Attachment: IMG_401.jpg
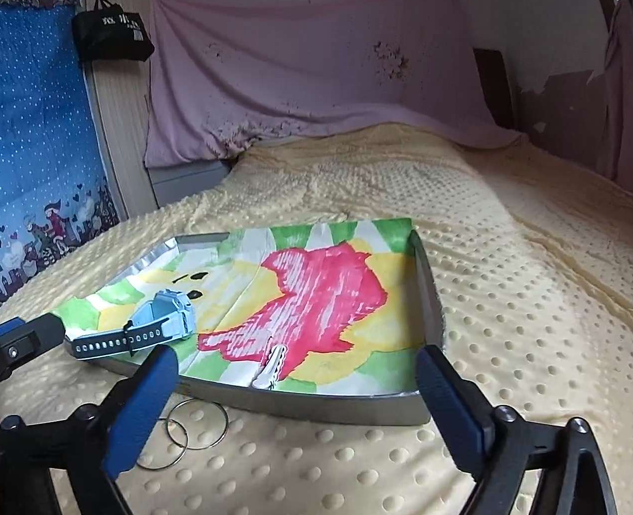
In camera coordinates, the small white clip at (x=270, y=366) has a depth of 22cm.
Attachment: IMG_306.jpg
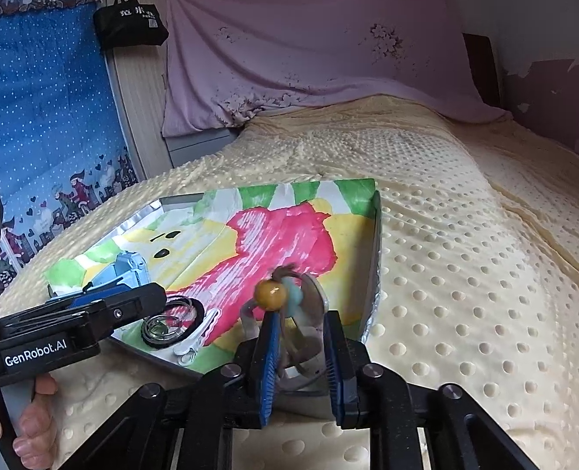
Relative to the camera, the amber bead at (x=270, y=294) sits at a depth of 14cm.
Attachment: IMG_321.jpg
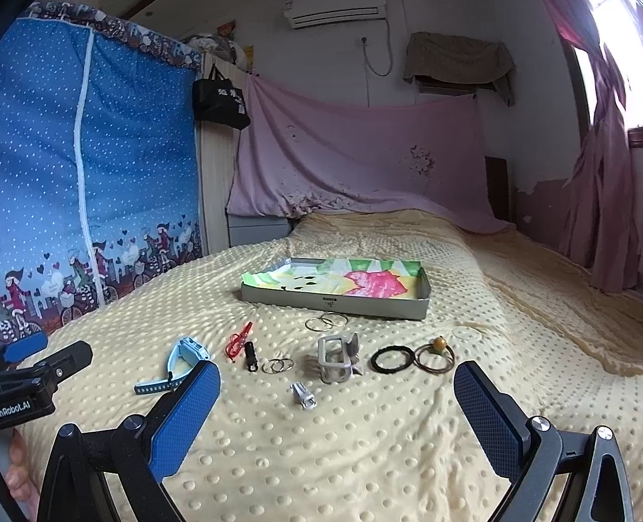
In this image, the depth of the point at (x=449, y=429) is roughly 21cm.
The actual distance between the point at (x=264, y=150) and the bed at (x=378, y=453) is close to 189cm.
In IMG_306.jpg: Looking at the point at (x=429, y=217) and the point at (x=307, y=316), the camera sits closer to the point at (x=307, y=316).
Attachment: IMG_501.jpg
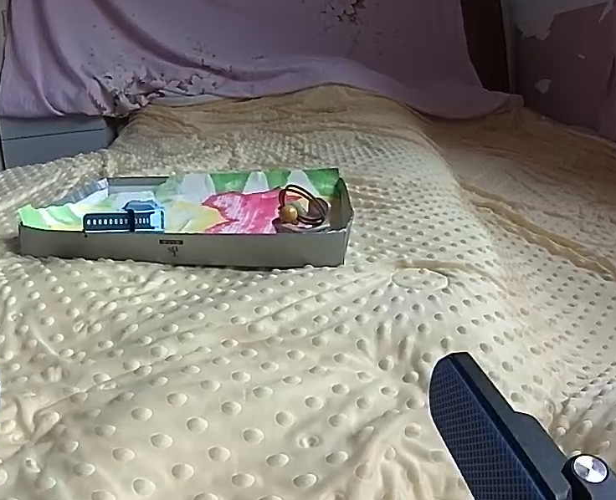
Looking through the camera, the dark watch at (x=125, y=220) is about 48cm away.
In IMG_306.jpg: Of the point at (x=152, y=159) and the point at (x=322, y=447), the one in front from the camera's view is the point at (x=322, y=447).
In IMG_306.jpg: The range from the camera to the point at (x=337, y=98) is 105cm.
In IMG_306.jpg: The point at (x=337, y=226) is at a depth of 28cm.
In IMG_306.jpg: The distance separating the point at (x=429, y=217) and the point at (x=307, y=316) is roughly 21cm.
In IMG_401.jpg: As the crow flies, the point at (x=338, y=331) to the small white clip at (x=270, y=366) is 6cm.
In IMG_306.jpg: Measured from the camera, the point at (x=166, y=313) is 21cm away.
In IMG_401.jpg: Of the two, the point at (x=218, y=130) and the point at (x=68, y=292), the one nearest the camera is the point at (x=68, y=292).
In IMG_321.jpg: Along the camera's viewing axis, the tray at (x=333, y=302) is 46cm out.
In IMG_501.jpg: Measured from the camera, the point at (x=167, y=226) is 60cm away.
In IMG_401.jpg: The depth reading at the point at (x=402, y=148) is 92cm.
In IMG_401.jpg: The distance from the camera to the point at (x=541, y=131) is 108cm.
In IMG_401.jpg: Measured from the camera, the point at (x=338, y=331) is 25cm away.
